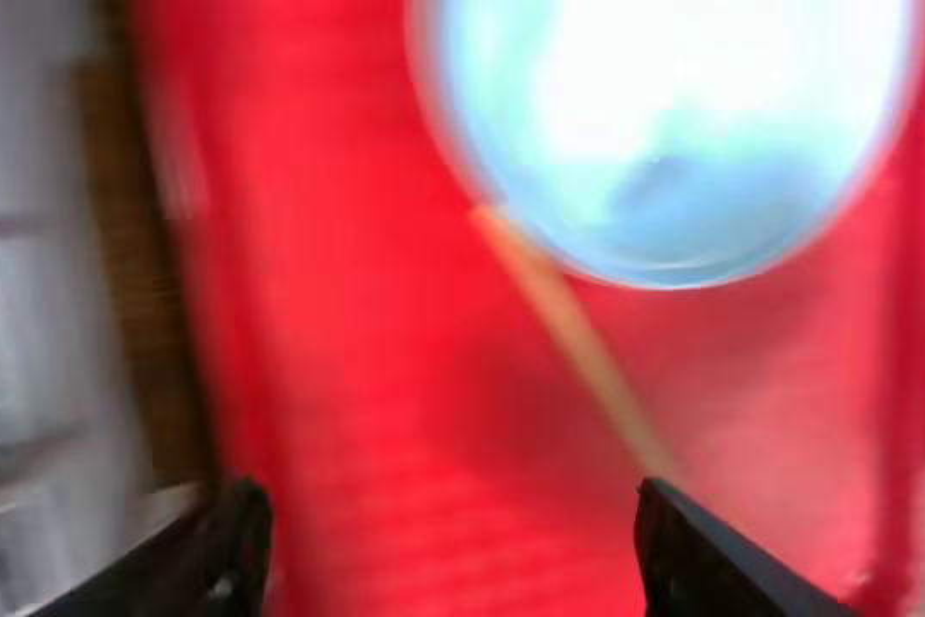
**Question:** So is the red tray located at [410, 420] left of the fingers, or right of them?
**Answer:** Left.

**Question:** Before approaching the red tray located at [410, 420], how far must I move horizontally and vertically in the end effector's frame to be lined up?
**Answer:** 1.7 cm to the left, 6.0 cm down.

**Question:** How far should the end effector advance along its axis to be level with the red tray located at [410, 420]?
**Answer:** Around 10.2 cm.

